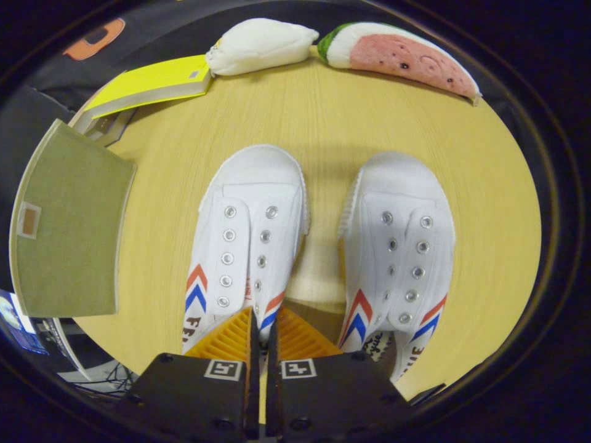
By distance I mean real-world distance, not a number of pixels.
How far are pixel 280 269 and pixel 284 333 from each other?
0.046m

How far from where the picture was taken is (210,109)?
0.219 m

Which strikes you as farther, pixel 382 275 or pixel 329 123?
pixel 329 123

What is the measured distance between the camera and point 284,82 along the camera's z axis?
22.2 cm

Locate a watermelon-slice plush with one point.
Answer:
(400, 55)

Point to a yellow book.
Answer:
(151, 83)

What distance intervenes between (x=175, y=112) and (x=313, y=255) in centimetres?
32.5

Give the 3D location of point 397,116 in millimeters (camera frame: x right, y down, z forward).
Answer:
(132, -146, 185)

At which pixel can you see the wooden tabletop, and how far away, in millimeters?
(332, 123), 187 millimeters

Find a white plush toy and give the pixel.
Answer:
(261,44)

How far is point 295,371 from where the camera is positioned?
0.181 feet

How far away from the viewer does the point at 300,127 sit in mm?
188

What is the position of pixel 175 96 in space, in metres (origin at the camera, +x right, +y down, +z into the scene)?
(-0.186, -0.247, 0.218)

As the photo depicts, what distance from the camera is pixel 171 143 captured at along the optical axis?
21.0cm

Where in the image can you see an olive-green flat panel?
(68,227)

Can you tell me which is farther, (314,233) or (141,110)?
(141,110)

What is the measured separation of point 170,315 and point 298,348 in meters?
0.156

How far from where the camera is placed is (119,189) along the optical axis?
19.0 cm

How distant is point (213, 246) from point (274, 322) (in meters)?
0.076

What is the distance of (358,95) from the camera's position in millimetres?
202

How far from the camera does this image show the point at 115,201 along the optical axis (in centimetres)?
18.4

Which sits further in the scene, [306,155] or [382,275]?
[306,155]
